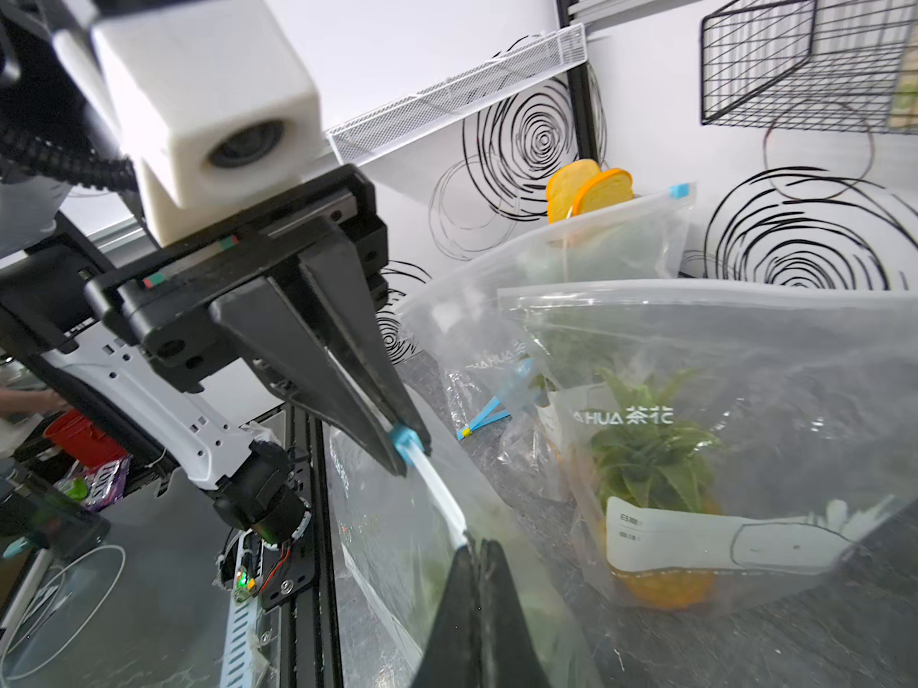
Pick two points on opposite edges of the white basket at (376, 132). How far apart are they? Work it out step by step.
Physical size: about 46.4 cm
Edge pixels: (334, 151), (585, 41)
Apparent size = sqrt((585 - 334)^2 + (151 - 41)^2) = 274 px
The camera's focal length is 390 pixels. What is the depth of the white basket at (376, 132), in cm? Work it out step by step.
Depth = focal length * physical size / apparent size = 390 * 46.4 / 274 = 66.0 cm
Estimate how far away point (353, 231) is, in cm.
17.0
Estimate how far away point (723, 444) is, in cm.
22.3
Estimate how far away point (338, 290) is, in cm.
13.8
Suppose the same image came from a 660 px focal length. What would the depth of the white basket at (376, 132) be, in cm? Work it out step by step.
Depth = focal length * physical size / apparent size = 660 * 46.4 / 274 = 111.8 cm
